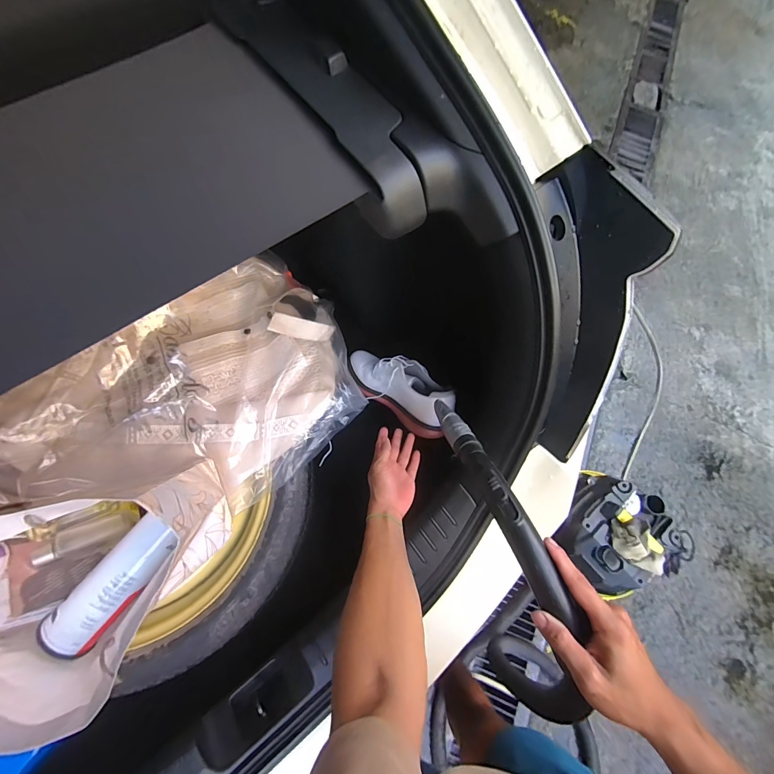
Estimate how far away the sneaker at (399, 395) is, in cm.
71.5
